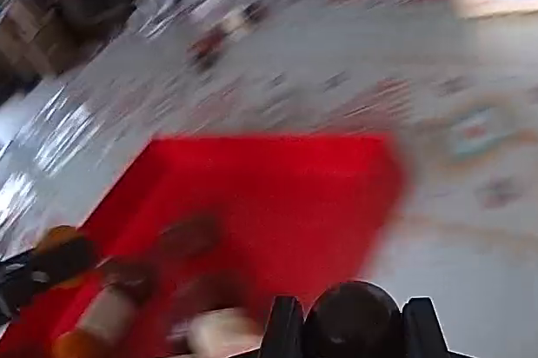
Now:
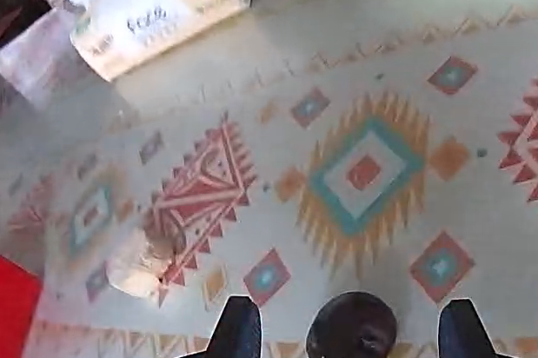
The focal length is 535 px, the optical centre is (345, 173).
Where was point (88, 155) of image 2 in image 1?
[454, 77]
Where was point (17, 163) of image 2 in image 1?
[332, 61]
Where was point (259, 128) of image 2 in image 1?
out of view
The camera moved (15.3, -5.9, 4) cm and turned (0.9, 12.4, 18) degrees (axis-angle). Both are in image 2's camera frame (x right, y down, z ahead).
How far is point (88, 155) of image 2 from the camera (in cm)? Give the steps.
In image 1: (454, 77)
Lens distortion: too large to triangulate
Depth by eye ≈ 34.5 cm
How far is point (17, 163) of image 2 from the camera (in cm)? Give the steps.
In image 1: (332, 61)
Lens distortion: too large to triangulate
Depth by eye ≈ 41.5 cm
